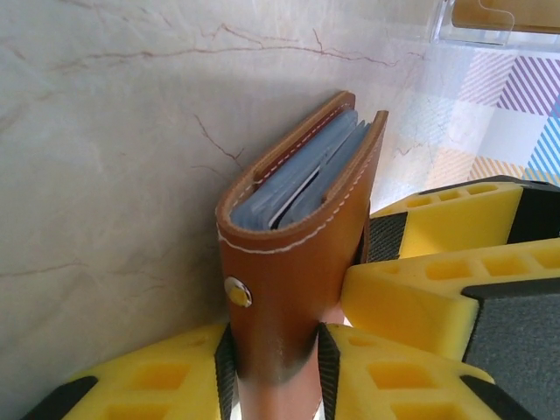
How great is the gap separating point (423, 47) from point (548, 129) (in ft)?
1.876

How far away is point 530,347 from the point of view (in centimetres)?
7.1

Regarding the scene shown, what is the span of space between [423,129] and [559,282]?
0.529 feet

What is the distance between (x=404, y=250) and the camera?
0.453ft

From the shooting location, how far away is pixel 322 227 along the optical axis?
68mm

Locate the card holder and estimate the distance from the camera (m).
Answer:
(297, 263), 0.067 m

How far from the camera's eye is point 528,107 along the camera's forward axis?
58.3 centimetres

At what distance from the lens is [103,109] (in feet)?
0.167

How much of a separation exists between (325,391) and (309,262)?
3.8 centimetres

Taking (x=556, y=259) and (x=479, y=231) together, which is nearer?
(x=556, y=259)

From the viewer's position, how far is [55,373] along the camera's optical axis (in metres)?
0.060

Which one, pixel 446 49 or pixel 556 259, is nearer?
pixel 556 259

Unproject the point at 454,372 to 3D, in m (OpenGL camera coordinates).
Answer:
(0.033, -0.030, -0.063)

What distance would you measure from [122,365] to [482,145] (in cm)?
70.7

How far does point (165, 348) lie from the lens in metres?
0.073

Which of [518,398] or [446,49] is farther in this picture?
[446,49]

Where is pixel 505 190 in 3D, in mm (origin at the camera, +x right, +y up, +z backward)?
(85, 8, -125)

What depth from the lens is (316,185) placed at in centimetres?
7.6
